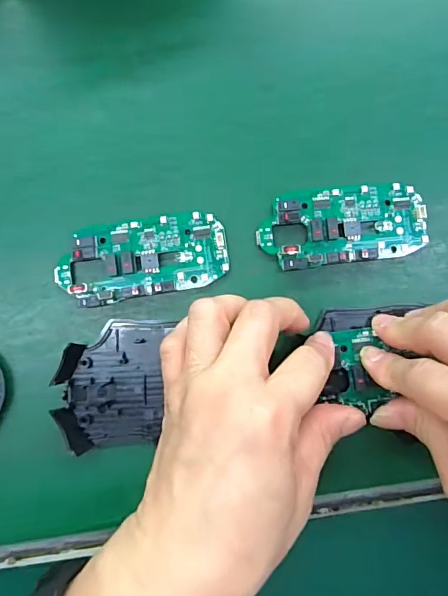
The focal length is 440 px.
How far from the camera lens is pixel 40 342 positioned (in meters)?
0.27

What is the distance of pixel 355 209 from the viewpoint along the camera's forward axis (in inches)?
9.94

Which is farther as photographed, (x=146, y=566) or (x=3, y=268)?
(x=3, y=268)

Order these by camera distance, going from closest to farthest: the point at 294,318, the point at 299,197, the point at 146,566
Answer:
the point at 146,566, the point at 294,318, the point at 299,197

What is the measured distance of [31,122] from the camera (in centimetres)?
27.1

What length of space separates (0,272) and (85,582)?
169 millimetres

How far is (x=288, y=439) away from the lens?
180mm

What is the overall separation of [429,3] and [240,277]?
208 millimetres

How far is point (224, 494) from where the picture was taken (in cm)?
17.6

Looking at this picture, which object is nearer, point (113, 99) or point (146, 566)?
point (146, 566)

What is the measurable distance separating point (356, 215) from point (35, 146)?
201 mm

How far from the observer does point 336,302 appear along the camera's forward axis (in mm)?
259

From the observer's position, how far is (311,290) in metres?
0.26

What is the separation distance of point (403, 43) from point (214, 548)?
0.28 meters

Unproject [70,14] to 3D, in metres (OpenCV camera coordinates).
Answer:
(-0.098, -0.182, 0.270)

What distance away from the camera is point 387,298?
254 millimetres

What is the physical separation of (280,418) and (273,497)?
0.03 metres

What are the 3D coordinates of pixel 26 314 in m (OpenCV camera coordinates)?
(-0.115, 0.008, 0.268)

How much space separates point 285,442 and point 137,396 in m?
0.11

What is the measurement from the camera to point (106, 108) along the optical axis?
0.27 m

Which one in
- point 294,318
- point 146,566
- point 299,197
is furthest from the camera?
point 299,197

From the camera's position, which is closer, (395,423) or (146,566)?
(146,566)

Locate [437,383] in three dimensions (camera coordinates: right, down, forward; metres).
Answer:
(0.092, 0.036, 0.190)
